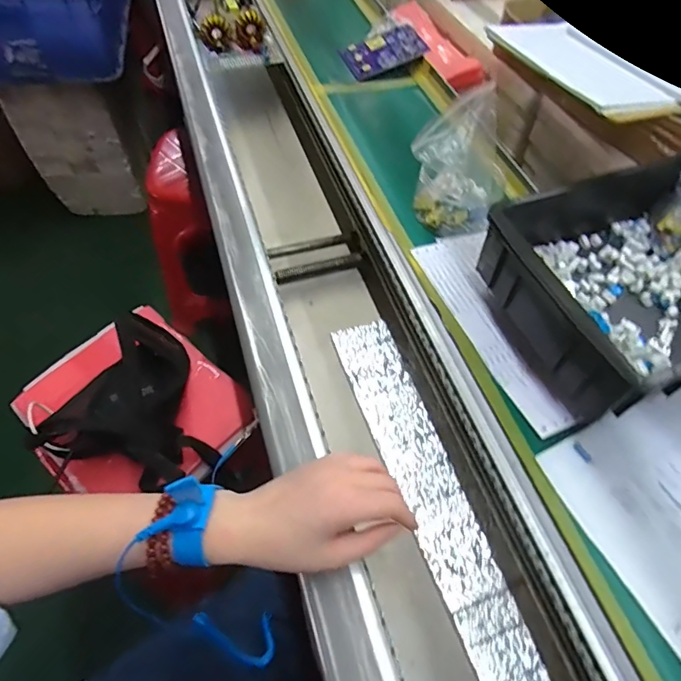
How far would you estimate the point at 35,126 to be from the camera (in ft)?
4.35

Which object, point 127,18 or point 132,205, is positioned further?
point 132,205

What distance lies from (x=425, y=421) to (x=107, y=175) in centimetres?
137.6

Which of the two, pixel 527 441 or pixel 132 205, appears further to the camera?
pixel 132 205

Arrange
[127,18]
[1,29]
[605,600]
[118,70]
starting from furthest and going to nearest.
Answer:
[127,18] > [118,70] > [1,29] > [605,600]

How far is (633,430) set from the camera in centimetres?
41.4

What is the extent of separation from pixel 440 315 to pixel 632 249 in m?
0.21

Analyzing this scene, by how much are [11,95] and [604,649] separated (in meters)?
1.61

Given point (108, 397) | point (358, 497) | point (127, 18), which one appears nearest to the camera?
point (358, 497)

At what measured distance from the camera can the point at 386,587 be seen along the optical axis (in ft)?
1.47

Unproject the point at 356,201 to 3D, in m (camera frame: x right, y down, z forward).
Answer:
(0.020, -0.177, 0.598)

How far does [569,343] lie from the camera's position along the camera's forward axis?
386 millimetres

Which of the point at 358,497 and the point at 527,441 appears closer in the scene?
the point at 358,497

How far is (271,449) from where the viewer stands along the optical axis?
0.40 metres

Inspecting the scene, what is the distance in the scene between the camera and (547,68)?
1.776 feet

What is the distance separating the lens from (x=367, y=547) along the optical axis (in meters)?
0.32

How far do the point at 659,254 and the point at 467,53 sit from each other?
1.650 ft

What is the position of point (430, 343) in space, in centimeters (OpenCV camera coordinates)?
(9.2, 0.3, 47.9)

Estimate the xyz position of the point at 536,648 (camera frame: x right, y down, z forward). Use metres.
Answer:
(0.174, 0.274, 0.418)

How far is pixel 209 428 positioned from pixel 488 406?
0.44 m

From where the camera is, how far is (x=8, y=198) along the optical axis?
5.327 feet

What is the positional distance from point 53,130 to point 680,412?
1.59m

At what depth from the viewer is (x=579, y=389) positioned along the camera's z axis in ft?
1.28
